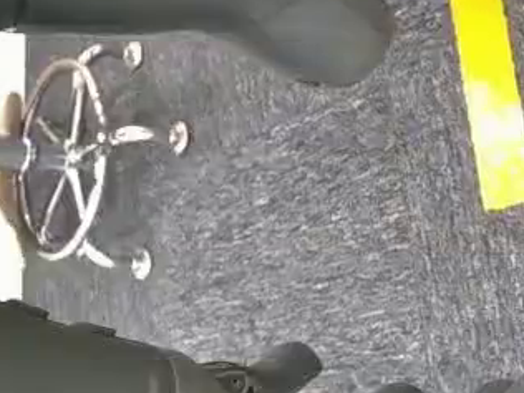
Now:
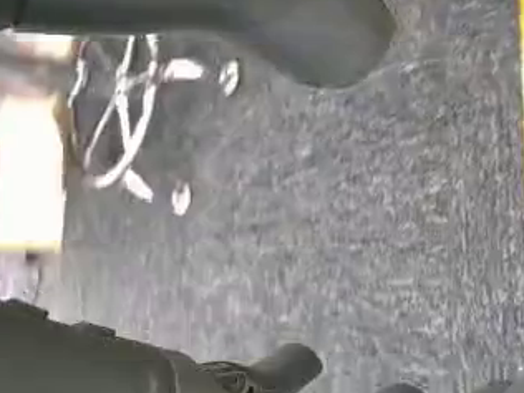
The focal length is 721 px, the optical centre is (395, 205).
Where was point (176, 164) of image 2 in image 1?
[133, 231]
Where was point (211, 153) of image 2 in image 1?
[168, 214]
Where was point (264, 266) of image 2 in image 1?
[233, 319]
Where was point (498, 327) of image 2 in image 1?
[472, 343]
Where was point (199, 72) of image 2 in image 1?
[150, 133]
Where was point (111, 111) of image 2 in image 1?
[64, 183]
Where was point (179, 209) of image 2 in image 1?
[141, 275]
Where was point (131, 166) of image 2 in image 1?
[88, 238]
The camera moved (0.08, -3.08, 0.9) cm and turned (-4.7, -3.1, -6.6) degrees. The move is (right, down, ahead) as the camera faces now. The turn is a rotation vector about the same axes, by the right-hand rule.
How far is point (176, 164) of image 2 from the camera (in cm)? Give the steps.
Same point in image 1: (133, 231)
Lens distortion: small
With the camera's turn undone = (133, 231) rotated by (4.7, 3.1, 6.6) degrees = (178, 144)
Disparity in y = 144 - 164 = -20 px
Pixels from centre = 144 - 205 = -61 px
Depth = (focal length · move down - pixels from centre · move ahead) / disparity = (721 · (-3.08) - (-61) · 0.9) / (-20) = (-2220.68 - (-54.9)) / (-20) = -2165.78 / (-20) = 108.3 cm
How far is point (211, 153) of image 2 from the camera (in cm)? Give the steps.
Same point in image 1: (168, 214)
Lens distortion: small
With the camera's turn undone = (168, 214) rotated by (4.7, 3.1, 6.6) degrees = (213, 132)
Disparity in y = 132 - 153 = -21 px
Pixels from centre = 132 - 205 = -73 px
Depth = (focal length · move down - pixels from centre · move ahead) / disparity = (721 · (-3.08) - (-73) · 0.9) / (-21) = (-2220.68 - (-65.7)) / (-21) = -2154.98 / (-21) = 102.6 cm
